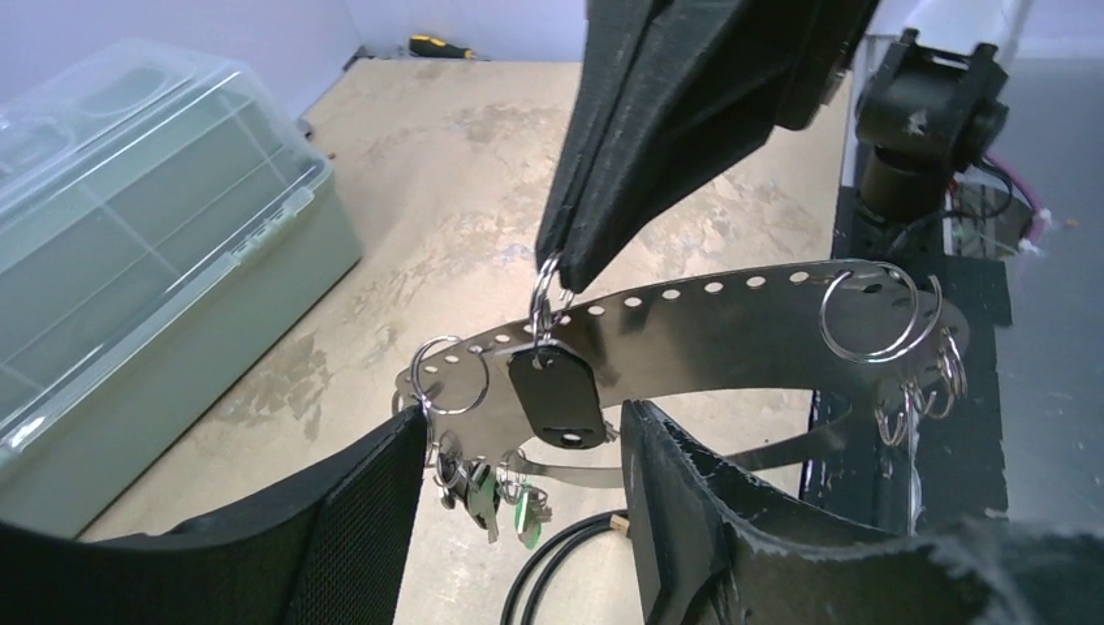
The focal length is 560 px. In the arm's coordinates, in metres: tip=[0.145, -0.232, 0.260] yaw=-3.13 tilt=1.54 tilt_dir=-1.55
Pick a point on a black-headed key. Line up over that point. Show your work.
Black-headed key: pixel (557, 397)
Going straight down, the gripper lands at: (540, 431)
Gap right in the image ≈ 0.007 m
Gap up in the image ≈ 0.006 m
Image right, in the arm's axes = (cos(yaw), sin(yaw)) = (cos(-3.13), sin(-3.13)) = (-1.000, -0.012)
Image up, in the arm's axes = (-sin(yaw), cos(yaw)) = (0.012, -1.000)
Move = gap right · image right + gap up · image up = 0.007 · (-1.000, -0.012) + 0.006 · (0.012, -1.000) = (-0.007, -0.006) m
New position = tip + move = (0.145, -0.232) + (-0.007, -0.006) = (0.138, -0.238) m
Length of the move = √((-0.007)² + (-0.006)²) = 0.009 m
Already lined up (within 0.02 m)? 0.009 < 0.02, so yes
